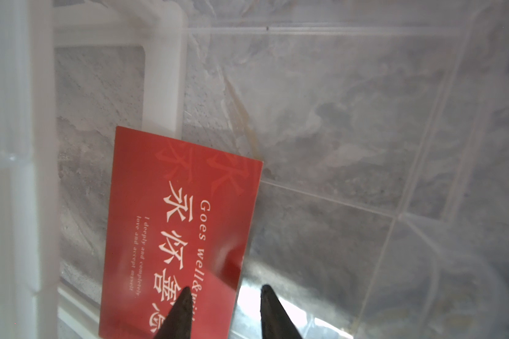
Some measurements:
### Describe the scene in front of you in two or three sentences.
A clear plastic container fills most of the view, with a grey, mottled surface showing through it. A red card printed with white Chinese characters and English words lies on the left side. Two dark gripper tips are visible at the bottom edge.

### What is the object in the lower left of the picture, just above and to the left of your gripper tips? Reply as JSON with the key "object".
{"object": "red card with white printed text"}

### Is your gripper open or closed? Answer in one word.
Open

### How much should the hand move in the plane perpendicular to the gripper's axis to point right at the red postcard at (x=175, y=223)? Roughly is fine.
32 millimeters to the left and 14 millimeters up

